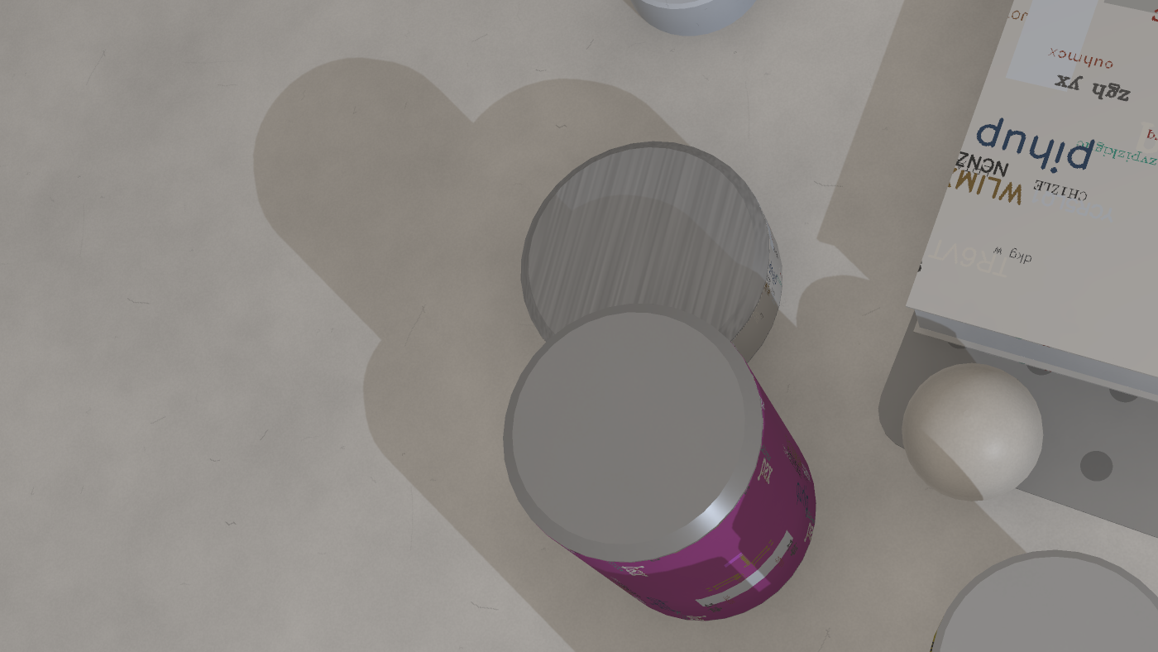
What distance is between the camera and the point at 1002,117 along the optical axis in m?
0.57

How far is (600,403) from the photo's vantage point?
0.49 metres

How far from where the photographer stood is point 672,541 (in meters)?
0.47

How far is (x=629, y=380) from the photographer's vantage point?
0.49 m

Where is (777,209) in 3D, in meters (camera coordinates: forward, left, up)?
(0.613, -0.069, 0.040)

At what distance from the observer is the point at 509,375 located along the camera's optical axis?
0.62 meters

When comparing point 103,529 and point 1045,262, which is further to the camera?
point 103,529

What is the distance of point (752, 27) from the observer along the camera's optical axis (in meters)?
0.64

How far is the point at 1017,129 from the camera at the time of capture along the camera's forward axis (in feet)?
1.86

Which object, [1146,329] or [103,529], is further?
[103,529]

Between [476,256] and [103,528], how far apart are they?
169 mm

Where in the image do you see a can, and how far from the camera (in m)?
(654, 243), 0.583 m

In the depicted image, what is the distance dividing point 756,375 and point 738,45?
0.12 metres

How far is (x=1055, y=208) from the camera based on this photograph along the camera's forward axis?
55.7 centimetres

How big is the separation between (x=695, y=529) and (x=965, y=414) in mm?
105

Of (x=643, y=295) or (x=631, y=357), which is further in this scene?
(x=643, y=295)

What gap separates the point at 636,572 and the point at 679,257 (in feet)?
0.42

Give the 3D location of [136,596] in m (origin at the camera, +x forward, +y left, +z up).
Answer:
(0.632, 0.158, -0.097)
